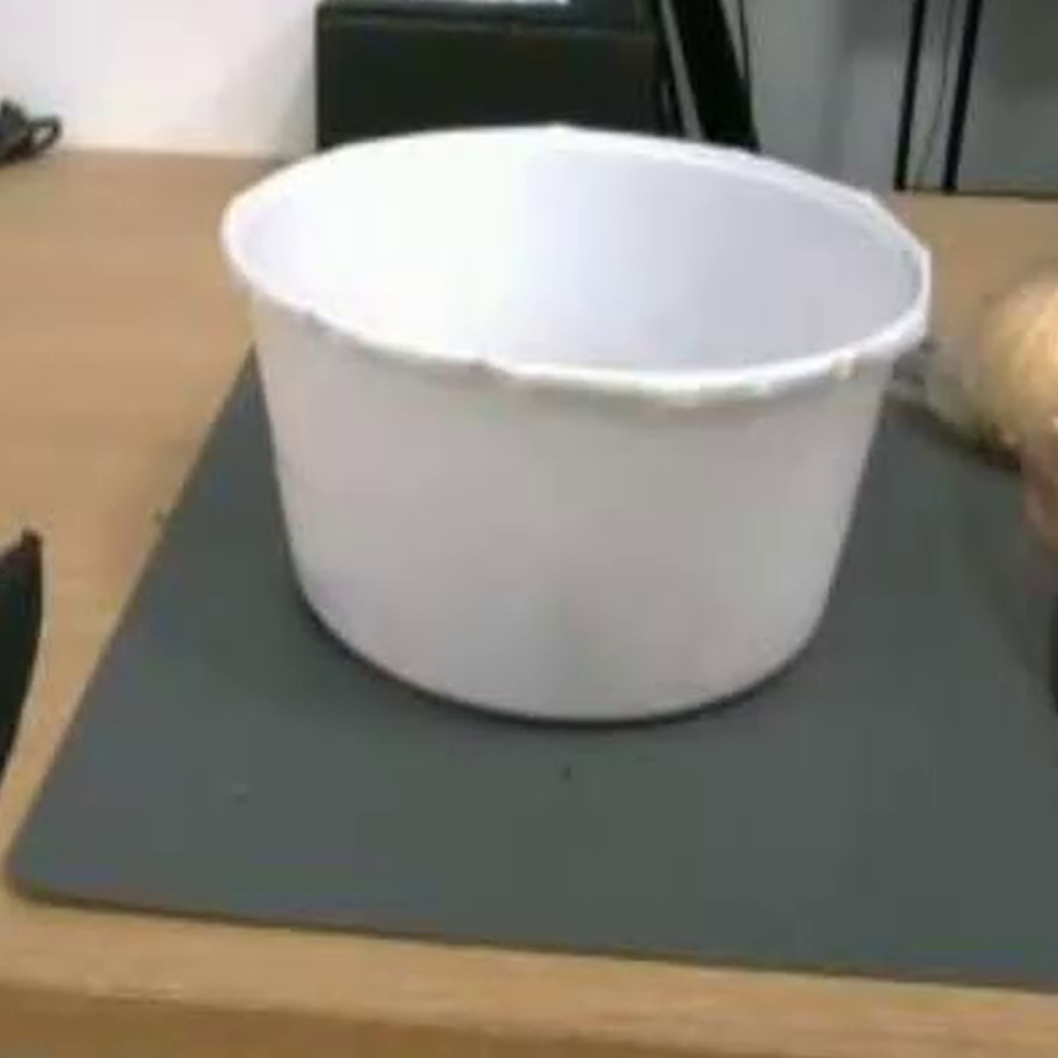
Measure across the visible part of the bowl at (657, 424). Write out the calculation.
True size ≈ 18.1 cm
Edges: (267, 424), (876, 424)
Size in the image = 876 - 267 = 609 px
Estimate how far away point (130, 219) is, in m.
0.795
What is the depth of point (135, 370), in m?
0.615
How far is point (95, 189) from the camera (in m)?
0.844
